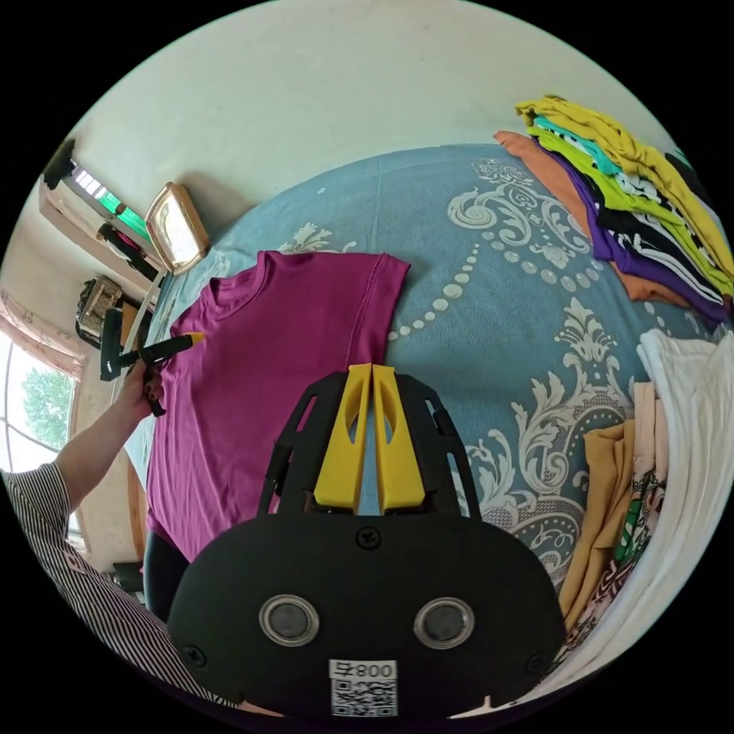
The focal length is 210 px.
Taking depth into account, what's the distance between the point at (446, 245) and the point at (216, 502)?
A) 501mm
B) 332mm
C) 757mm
A) 501mm

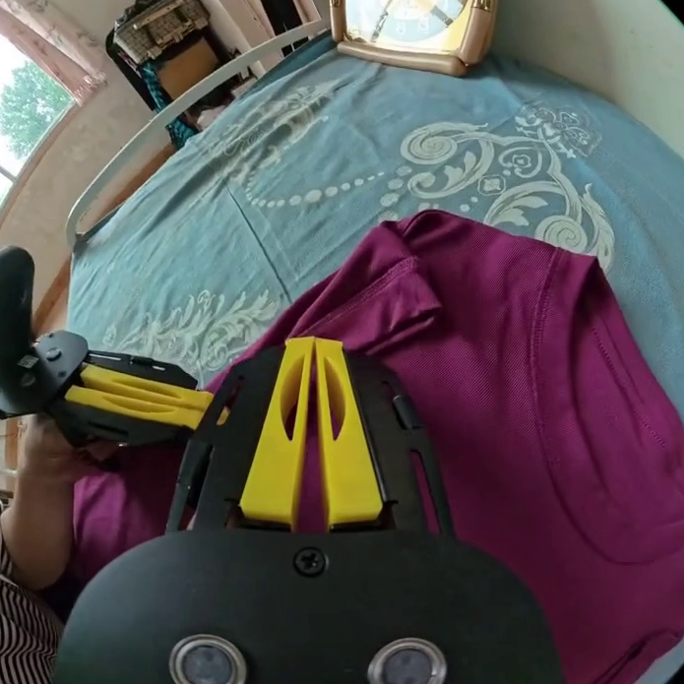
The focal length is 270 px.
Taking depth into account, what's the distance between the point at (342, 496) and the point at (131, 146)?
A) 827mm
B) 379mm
A) 827mm

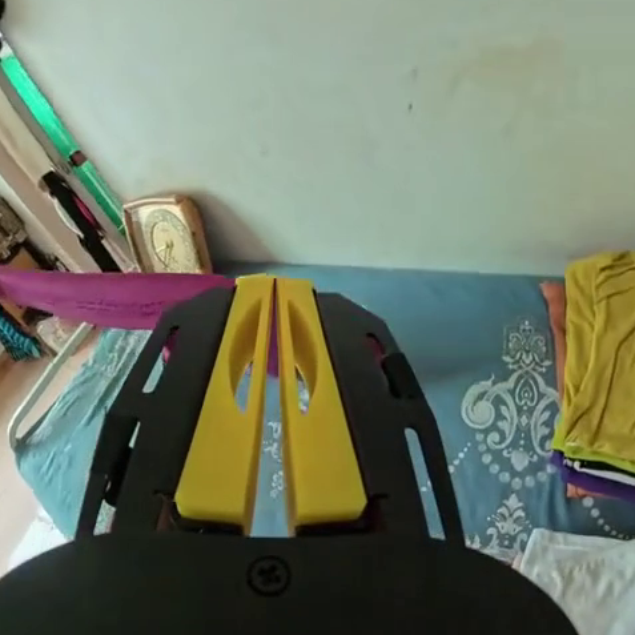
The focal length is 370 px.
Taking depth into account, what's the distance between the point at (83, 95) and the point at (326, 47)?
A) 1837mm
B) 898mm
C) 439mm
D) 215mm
B) 898mm

